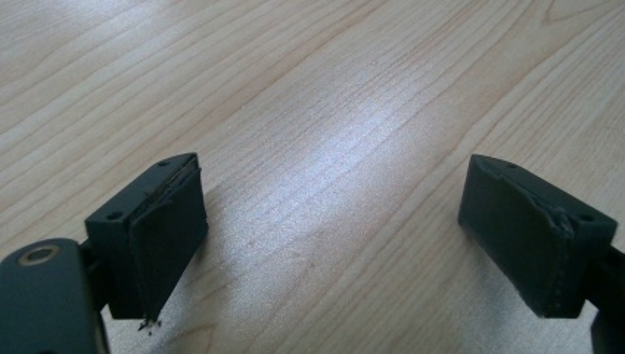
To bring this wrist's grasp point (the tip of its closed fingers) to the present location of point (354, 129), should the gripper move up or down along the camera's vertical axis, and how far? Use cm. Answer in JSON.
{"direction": "up", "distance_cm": 2.0}

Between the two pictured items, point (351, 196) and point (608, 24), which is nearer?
point (351, 196)

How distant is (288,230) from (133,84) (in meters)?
0.084

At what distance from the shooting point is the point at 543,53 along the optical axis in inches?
5.32

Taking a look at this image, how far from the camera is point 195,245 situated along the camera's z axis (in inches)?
3.49

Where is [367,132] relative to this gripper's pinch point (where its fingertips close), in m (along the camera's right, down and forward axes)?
(0.010, -0.018, 0.006)

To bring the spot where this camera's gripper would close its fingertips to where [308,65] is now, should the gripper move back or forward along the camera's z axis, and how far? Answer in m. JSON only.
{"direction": "forward", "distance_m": 0.018}

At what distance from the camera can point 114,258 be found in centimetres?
6.3

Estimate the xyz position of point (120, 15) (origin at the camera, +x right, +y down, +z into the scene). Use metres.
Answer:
(-0.084, -0.071, 0.139)

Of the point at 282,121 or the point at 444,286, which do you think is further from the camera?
the point at 282,121

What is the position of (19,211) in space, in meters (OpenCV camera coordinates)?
(-0.094, 0.011, 0.102)

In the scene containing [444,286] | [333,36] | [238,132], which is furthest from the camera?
[333,36]

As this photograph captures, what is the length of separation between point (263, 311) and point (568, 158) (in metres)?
0.118

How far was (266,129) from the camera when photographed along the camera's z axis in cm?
11.7

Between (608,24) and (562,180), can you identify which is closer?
(562,180)

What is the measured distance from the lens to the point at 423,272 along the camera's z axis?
0.318 ft

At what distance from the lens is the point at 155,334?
8.8cm

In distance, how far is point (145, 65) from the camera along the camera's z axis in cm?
12.8

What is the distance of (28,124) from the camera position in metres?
0.115

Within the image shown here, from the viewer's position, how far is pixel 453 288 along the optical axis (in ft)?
0.312

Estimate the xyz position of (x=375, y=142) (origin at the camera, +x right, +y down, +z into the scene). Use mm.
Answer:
(22, -13, 115)

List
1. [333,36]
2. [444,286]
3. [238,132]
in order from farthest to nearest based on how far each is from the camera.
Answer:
[333,36] > [238,132] > [444,286]

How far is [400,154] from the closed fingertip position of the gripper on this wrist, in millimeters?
24

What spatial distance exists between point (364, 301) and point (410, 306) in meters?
0.013

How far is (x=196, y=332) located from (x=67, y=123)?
3.51 inches

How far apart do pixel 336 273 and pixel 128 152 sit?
0.270ft

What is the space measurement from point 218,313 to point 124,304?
3.0 centimetres
